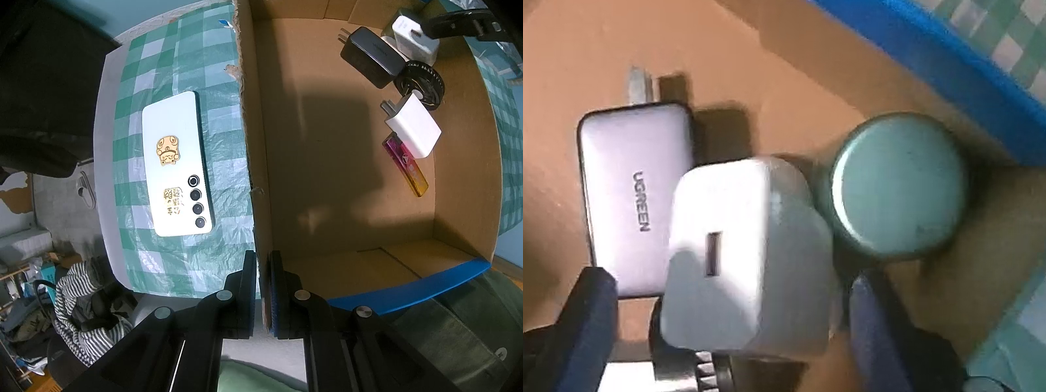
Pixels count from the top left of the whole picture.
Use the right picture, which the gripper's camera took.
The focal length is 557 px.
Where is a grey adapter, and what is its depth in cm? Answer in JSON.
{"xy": [630, 192], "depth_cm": 18.7}
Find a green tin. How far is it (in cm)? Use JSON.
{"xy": [896, 187], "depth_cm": 15.6}
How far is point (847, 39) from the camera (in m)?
0.146
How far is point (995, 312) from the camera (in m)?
0.109
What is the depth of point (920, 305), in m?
0.147
